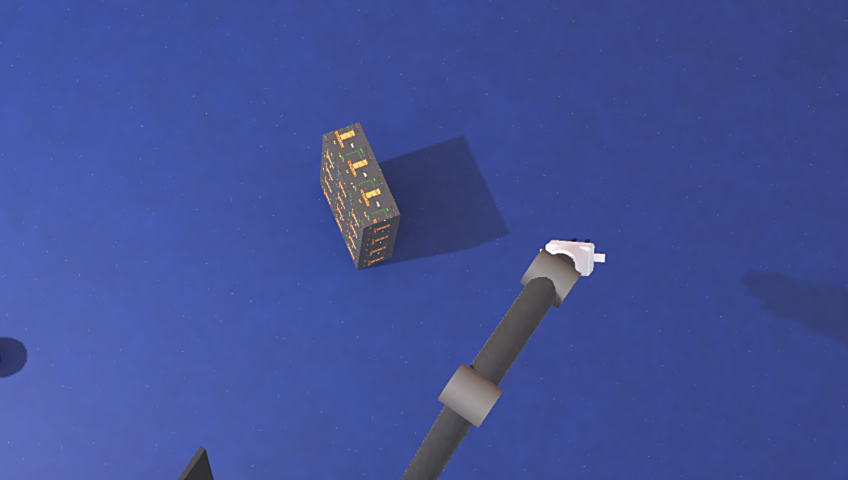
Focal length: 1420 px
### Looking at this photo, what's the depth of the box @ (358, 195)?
216 centimetres

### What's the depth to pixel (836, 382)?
235 centimetres

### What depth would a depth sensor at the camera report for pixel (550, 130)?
246 centimetres

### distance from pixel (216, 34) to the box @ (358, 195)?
49 centimetres

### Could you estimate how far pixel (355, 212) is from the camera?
216 centimetres

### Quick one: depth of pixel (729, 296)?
238 centimetres

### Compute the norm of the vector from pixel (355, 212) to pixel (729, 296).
67 centimetres

